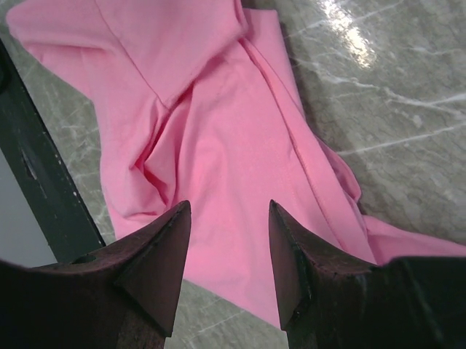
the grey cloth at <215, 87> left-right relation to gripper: No grey cloth in view.
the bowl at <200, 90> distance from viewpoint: Not found.
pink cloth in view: True.
